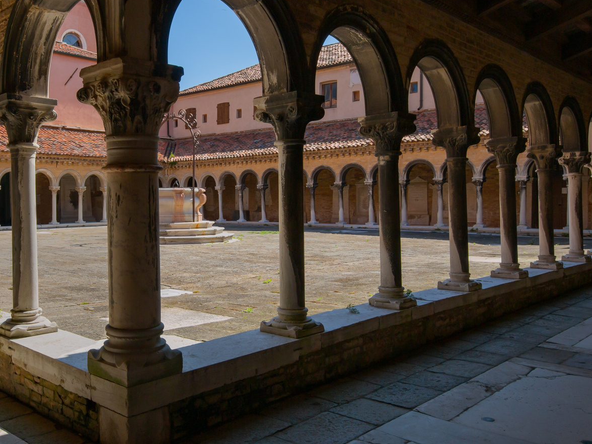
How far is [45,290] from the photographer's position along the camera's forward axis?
24.8 feet

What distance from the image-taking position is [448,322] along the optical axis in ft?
19.8

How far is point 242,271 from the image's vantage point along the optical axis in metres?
9.98

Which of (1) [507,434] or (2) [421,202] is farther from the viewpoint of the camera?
(2) [421,202]

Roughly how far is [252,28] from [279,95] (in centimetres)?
56

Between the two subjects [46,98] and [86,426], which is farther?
[46,98]

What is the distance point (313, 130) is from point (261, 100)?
23.9 metres

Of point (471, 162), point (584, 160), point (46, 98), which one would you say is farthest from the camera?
point (471, 162)

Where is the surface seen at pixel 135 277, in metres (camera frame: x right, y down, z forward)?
(-0.93, 0.32, 3.16)

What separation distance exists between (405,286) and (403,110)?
3510mm

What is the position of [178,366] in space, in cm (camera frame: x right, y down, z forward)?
(-69, 85, 321)

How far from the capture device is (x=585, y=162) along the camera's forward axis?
10.1 meters

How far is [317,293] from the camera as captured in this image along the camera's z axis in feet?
24.6

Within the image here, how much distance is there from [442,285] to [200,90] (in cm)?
2878

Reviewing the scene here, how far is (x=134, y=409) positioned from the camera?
2.94 metres

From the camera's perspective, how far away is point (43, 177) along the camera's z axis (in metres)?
26.3

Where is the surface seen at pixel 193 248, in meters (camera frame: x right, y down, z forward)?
(-2.71, 0.69, 14.48)

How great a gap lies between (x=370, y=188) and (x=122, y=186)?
2180 centimetres

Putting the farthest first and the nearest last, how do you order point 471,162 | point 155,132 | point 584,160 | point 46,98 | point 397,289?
point 471,162 → point 584,160 → point 397,289 → point 46,98 → point 155,132

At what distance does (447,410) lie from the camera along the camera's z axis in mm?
3922

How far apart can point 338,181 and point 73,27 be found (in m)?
17.7

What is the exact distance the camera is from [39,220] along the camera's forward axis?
85.0ft
